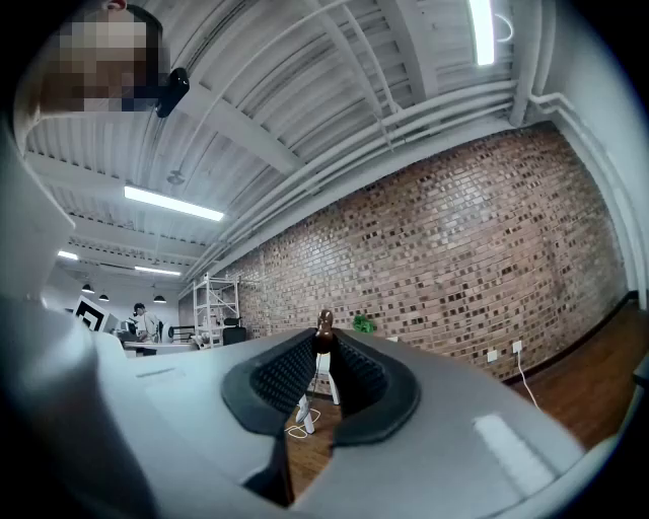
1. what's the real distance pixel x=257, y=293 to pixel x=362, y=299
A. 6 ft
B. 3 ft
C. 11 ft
A
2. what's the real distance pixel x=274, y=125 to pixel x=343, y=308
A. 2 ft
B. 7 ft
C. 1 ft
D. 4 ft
B
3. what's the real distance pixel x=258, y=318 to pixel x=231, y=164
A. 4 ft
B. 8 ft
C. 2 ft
B
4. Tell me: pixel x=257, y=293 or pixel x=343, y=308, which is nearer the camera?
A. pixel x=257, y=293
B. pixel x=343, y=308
B
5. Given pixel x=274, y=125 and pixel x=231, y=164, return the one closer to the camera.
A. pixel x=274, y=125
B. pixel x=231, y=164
A
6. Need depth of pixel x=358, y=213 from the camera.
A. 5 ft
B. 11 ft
A
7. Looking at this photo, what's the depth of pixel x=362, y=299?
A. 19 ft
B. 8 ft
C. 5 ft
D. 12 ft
C
